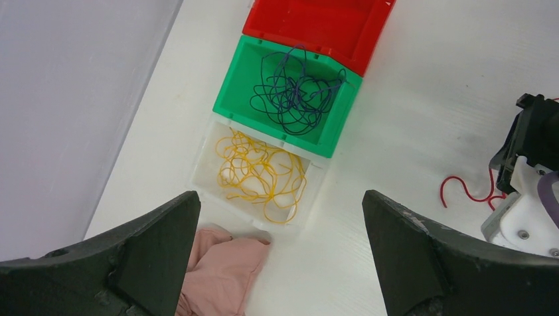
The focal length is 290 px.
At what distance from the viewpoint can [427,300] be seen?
8.2 cm

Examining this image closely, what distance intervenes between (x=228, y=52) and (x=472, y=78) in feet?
1.26

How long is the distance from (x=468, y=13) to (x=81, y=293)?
1.584 ft

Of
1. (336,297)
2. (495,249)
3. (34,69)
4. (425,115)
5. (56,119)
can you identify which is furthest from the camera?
(56,119)

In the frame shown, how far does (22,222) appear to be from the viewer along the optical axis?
525mm

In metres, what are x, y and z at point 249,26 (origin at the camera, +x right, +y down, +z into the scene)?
(-0.043, -0.188, 0.411)

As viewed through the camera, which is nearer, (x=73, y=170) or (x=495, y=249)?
(x=495, y=249)

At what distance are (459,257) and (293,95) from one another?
408 millimetres

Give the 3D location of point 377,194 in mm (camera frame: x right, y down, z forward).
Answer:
(45, 17, 131)

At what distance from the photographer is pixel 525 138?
0.22 m

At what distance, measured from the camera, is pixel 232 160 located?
0.46 meters

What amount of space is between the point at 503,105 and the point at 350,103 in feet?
0.62

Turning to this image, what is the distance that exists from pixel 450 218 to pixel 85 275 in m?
0.41

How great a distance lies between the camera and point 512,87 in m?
0.35

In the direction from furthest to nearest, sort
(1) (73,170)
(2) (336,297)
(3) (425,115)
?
(1) (73,170) → (2) (336,297) → (3) (425,115)

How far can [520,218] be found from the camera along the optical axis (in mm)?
192

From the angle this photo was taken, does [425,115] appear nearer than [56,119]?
Yes

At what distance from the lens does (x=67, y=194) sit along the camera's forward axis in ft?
1.88

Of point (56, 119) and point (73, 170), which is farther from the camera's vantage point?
point (73, 170)

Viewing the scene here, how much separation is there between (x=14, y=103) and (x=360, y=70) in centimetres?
51.7

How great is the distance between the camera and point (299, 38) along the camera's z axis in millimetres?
463

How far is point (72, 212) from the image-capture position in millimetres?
597

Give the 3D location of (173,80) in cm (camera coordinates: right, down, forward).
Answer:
(-20.6, -15.1, 56.1)
